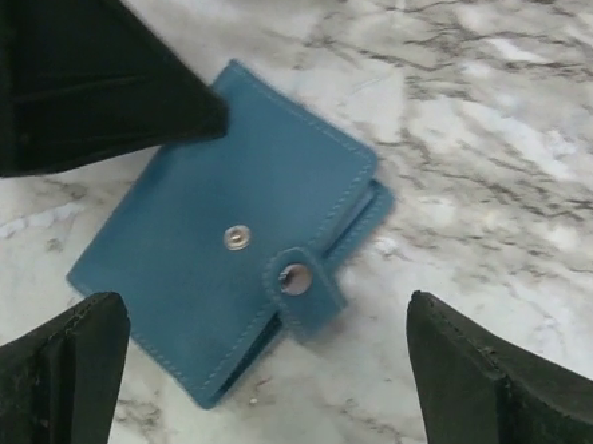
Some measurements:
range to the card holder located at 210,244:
21 centimeters.
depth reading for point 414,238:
21 centimeters.
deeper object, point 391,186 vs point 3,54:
Point 391,186.
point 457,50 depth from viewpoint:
21 centimeters.
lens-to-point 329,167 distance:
20 centimeters.
